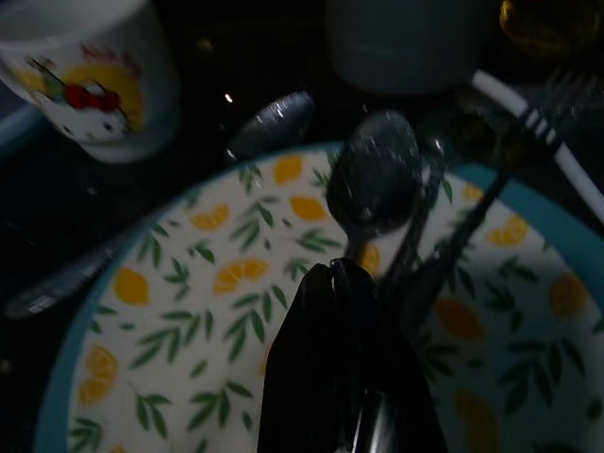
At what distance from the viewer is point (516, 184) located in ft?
0.56

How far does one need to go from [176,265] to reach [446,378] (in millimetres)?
117

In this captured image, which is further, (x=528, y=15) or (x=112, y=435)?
(x=528, y=15)

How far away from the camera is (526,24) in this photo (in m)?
0.28

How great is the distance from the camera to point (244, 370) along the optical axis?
0.14 m

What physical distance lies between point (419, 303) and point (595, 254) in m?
0.07

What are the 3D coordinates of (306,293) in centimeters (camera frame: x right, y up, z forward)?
(0.1, -1.6, 8.6)

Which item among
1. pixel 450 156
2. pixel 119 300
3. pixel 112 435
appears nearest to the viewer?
pixel 112 435

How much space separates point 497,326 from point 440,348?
0.02 m

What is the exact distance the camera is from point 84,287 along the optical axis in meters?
0.19

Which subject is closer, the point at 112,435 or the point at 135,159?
the point at 112,435

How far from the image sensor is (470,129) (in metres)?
0.20

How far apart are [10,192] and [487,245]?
0.28 m

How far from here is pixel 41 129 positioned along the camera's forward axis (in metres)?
0.27

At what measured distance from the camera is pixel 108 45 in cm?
19.2

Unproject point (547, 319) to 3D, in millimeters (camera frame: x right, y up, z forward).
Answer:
(88, -34, 136)

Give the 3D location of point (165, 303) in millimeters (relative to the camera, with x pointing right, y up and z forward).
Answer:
(-57, -33, 157)

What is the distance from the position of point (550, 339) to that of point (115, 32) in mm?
236

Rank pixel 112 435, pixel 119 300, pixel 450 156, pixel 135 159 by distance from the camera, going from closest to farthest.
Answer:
1. pixel 112 435
2. pixel 119 300
3. pixel 450 156
4. pixel 135 159

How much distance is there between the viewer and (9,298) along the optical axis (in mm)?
190

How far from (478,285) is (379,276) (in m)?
0.04

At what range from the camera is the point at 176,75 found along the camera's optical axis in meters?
0.24

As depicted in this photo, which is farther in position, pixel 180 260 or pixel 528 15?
pixel 528 15
